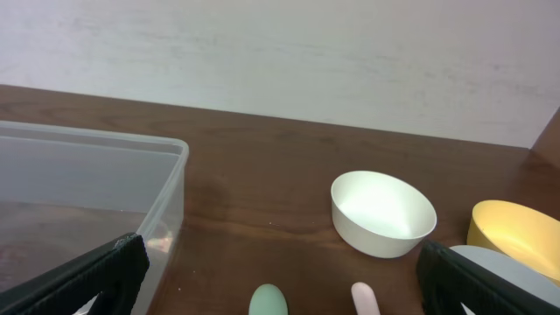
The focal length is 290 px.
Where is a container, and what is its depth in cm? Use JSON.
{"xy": [383, 213], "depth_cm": 37.1}
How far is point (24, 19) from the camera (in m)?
0.537
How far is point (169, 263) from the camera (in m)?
0.280
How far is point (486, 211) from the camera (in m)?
0.354
